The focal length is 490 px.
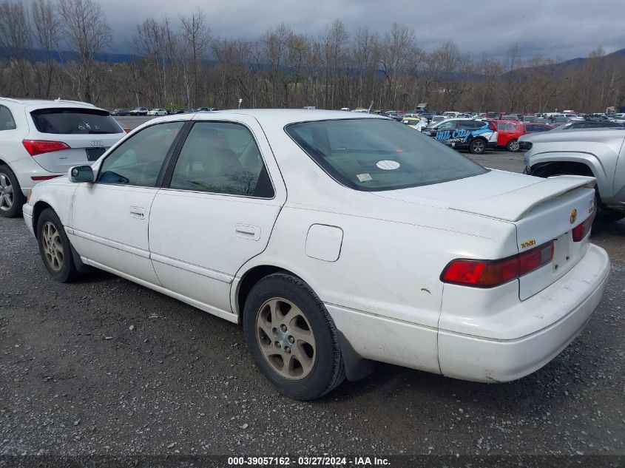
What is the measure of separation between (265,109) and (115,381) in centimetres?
204

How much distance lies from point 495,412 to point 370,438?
728mm

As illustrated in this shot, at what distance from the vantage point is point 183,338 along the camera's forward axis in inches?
139

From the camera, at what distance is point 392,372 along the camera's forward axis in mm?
3076

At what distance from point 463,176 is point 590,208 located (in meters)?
0.77

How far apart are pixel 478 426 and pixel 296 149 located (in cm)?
177

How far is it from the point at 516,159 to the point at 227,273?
19853 millimetres

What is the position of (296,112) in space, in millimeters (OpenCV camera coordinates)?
(-110, -823, 3342)

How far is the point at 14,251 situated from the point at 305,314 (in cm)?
457

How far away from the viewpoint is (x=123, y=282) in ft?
15.2

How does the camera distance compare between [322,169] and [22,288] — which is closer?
[322,169]

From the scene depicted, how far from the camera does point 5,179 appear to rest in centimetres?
741

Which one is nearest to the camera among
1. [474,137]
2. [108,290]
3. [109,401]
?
[109,401]

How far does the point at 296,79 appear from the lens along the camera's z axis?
197 feet

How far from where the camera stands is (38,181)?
23.1 ft

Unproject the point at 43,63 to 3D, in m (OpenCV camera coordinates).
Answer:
(-29.81, -18.83, 54.50)

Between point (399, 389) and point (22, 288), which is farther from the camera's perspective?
point (22, 288)

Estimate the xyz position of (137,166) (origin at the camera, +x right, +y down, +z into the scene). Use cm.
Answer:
(-134, -52, 377)

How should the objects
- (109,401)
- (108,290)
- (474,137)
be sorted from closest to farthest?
(109,401) < (108,290) < (474,137)

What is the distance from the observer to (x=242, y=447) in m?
2.40

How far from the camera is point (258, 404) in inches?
108

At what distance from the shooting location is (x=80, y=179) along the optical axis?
3.90 meters

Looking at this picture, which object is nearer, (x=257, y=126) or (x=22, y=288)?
(x=257, y=126)
